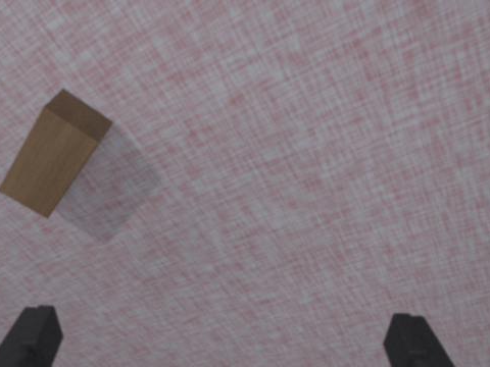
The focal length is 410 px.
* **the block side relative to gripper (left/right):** left
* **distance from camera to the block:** 238mm
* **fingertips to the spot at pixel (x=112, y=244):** 200mm
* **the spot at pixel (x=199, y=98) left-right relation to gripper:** left
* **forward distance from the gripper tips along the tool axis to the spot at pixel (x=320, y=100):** 136mm
